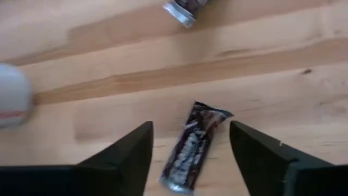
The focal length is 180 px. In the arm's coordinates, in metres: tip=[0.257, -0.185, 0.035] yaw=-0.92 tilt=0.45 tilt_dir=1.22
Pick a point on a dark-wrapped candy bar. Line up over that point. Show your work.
Dark-wrapped candy bar: pixel (193, 148)
Spot straight below the gripper: (201, 120)
Gap right in the image ≈ -0.006 m
Gap up in the image ≈ -0.023 m
Image right, in the arm's axes = (cos(yaw), sin(yaw)) = (cos(-0.92), sin(-0.92)) = (0.606, -0.796)
Image up, in the arm's axes = (-sin(yaw), cos(yaw)) = (0.796, 0.606)
Move = gap right * image right + gap up * image up = -0.006 * (0.606, -0.796) + (-0.023) * (0.796, 0.606) = (-0.022, -0.009) m
Goal = tip + move = (0.257, -0.185) + (-0.022, -0.009) = (0.235, -0.194) m
Length of the move = sqrt((-0.022)^2 + (-0.009)^2) = 0.024 m
Lined up to begin with (within 0.02 m)? 0.024 >= 0.02, so no
